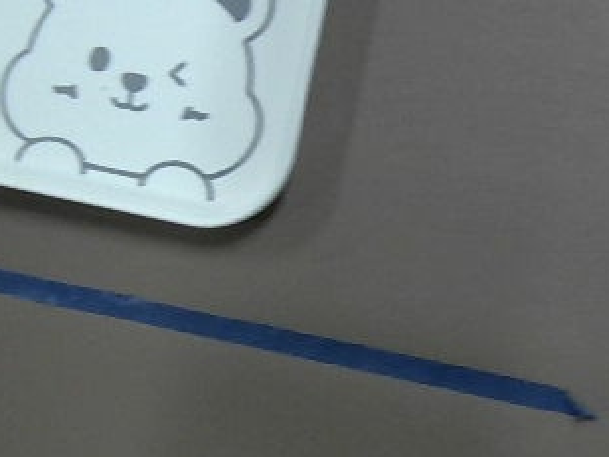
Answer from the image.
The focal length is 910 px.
What's the range from the camera to the spot at pixel 499,392?
A. 22.2 inches B. 13.5 inches
B
Please tell me the depth of the spot at pixel 378,422 as seen from the camera.
A. 7.4 inches B. 13.8 inches
B
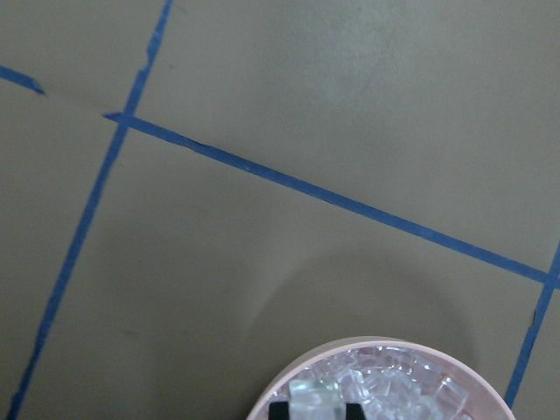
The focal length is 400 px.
What's the range from the camera to the spot at pixel 486,341?
A. 14.2 inches B. 30.5 inches
A
Please tell me the depth of the spot at pixel 166,362 as seen from the camera.
A. 13.9 inches B. 7.6 inches
A
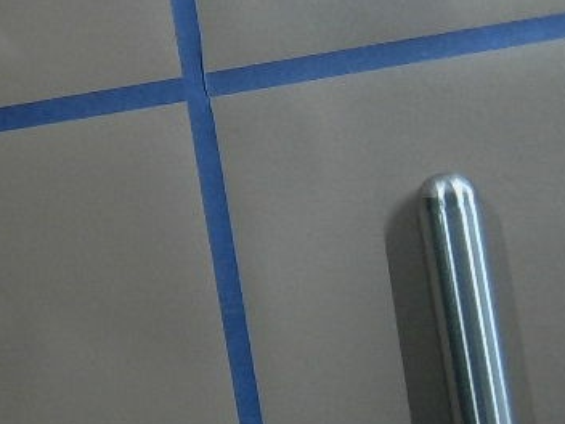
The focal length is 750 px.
What's the range from the camera to the spot at pixel 81,185?
A. 11.9 inches B. 7.0 inches C. 20.1 inches
A
Please tell me the depth of the spot at pixel 130,207 as seen from the camera.
A. 7.0 inches B. 4.1 inches C. 11.9 inches
C
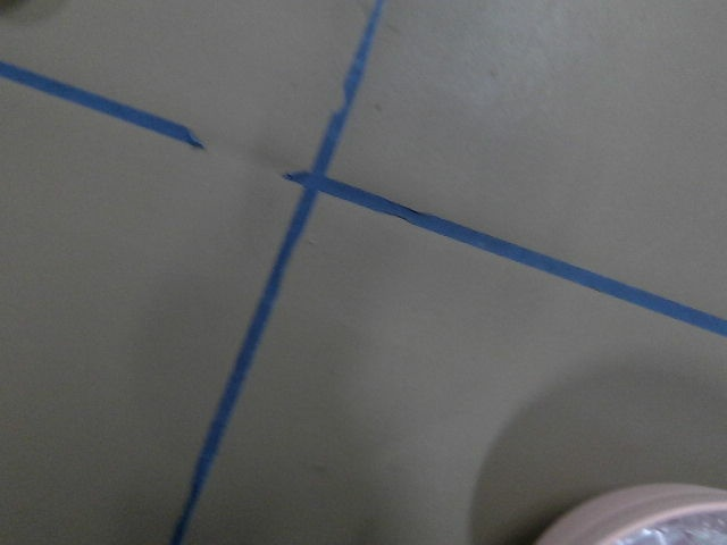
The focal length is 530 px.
What's the range from the camera to the spot at pixel 155,66?
A. 7.6 inches B. 13.0 inches C. 4.5 inches
B
Please tell me the depth of the spot at pixel 102,185 as seen from the camera.
A. 51.5 inches B. 25.9 inches C. 13.1 inches
C
